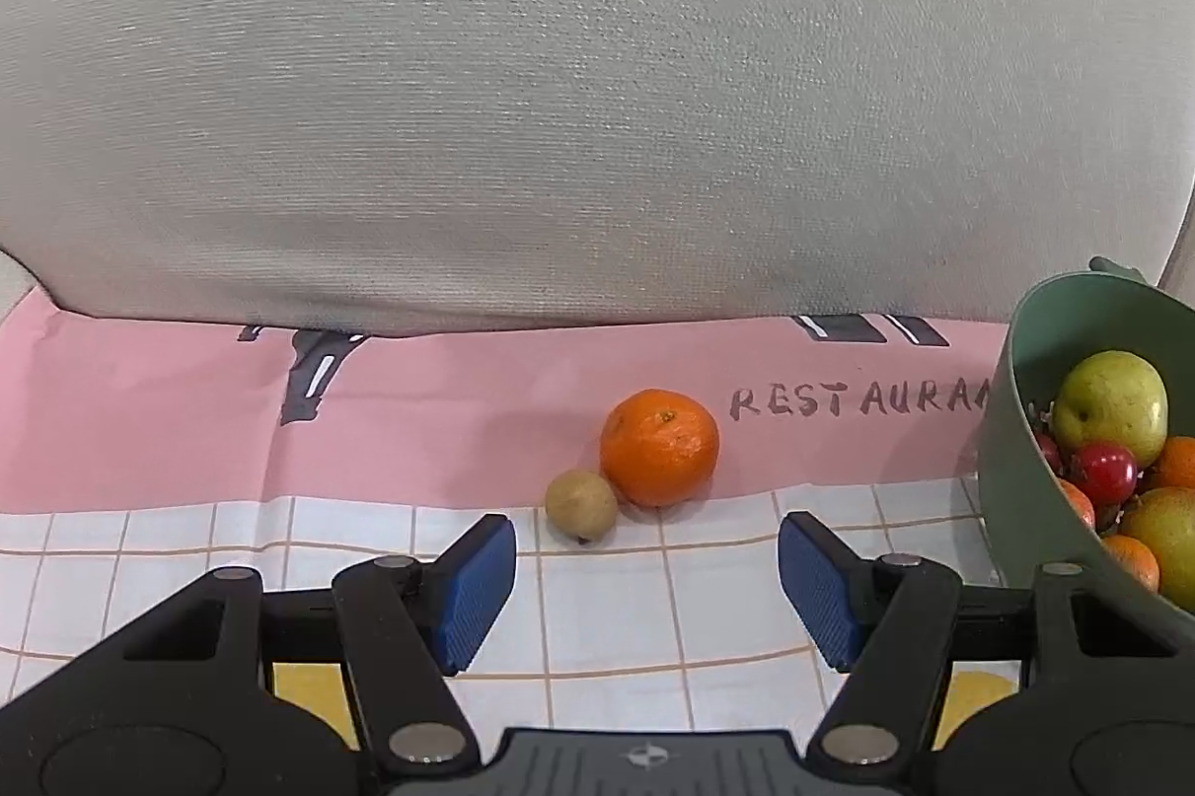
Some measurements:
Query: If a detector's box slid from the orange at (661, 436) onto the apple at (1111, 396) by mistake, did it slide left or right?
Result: right
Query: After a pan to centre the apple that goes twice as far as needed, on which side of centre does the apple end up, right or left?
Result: left
